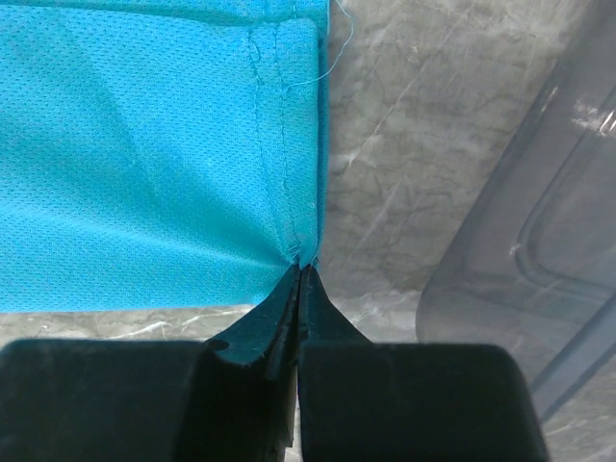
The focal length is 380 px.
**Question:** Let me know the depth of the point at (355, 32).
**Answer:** About 0.11 m

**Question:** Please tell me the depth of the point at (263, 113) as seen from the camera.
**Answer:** About 0.12 m

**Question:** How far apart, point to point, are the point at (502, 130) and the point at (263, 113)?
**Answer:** About 0.09 m

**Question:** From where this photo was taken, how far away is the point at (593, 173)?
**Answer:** About 0.15 m

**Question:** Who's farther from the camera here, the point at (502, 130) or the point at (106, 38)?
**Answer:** The point at (502, 130)

